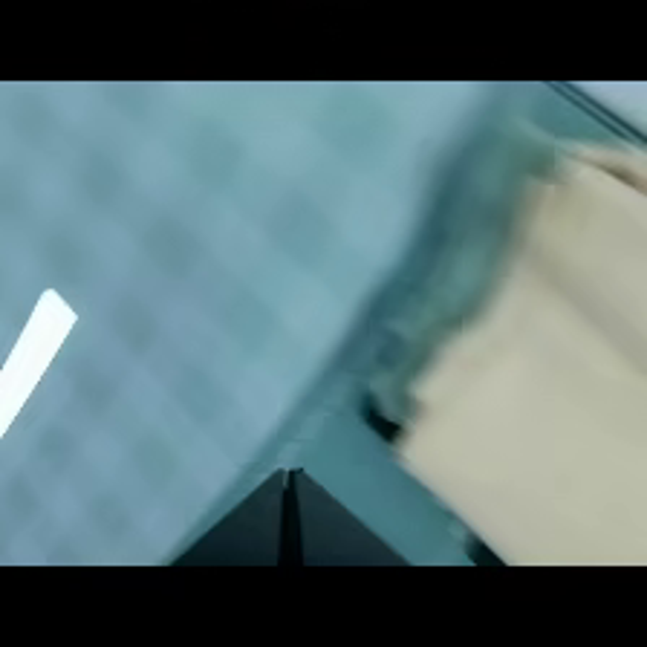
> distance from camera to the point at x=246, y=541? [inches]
5.6 inches
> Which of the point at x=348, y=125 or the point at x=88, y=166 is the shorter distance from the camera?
the point at x=348, y=125
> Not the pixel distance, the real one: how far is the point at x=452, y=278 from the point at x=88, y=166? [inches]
11.9 inches
